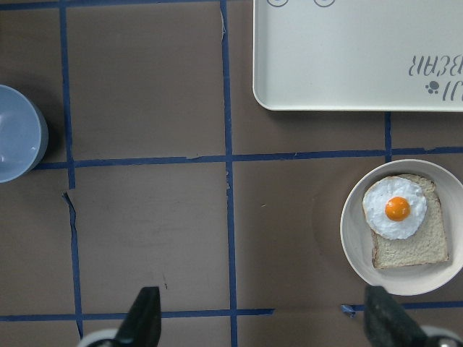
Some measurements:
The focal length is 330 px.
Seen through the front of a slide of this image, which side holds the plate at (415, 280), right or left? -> Right
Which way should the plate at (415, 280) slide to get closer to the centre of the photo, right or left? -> Left
